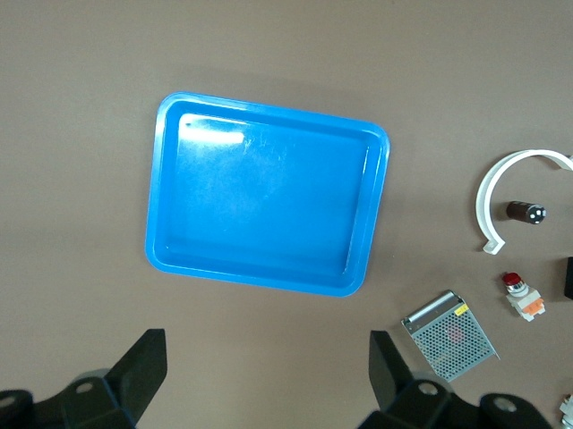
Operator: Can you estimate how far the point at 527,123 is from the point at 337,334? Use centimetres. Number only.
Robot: 44.7
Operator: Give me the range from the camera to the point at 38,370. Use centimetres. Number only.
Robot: 56.9
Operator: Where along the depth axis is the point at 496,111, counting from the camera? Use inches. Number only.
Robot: 20.6
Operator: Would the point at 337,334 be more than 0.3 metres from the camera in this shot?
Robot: yes
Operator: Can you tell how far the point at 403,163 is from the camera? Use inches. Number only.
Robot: 20.9
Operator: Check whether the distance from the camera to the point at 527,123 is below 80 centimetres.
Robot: yes
